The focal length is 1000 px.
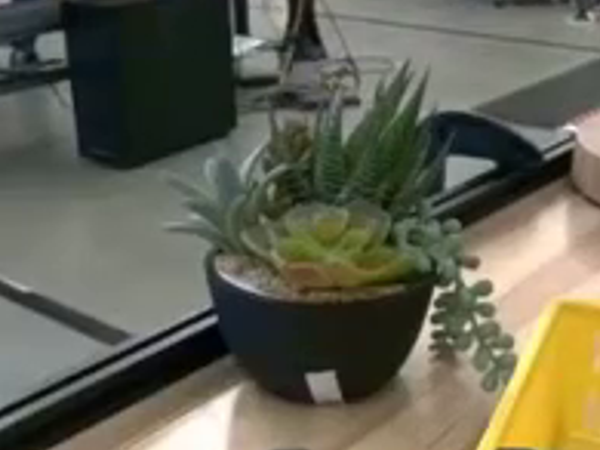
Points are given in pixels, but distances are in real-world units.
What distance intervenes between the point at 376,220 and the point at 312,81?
3430 mm

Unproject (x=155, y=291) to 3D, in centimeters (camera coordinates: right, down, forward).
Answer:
(-37.4, 17.6, 259.9)

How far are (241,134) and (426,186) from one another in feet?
10.698

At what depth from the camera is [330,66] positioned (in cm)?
395.6

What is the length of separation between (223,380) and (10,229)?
9.042 ft

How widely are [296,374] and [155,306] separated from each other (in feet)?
7.002

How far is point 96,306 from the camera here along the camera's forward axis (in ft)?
8.290

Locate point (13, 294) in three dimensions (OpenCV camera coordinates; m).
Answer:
(-0.753, 0.187, 2.641)

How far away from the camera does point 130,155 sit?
3480mm

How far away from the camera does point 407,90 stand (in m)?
0.464

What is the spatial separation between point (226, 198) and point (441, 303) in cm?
10.8

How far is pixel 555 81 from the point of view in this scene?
134.18 inches

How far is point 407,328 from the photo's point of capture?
16.94 inches

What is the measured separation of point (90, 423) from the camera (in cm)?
42.8

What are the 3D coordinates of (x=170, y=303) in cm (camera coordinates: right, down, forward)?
(-32.7, 20.3, 253.7)

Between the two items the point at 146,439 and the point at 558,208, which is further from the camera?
the point at 558,208

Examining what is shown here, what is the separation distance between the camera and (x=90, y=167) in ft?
11.954

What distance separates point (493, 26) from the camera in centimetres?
422.4

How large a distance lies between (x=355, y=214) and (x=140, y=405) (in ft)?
0.422
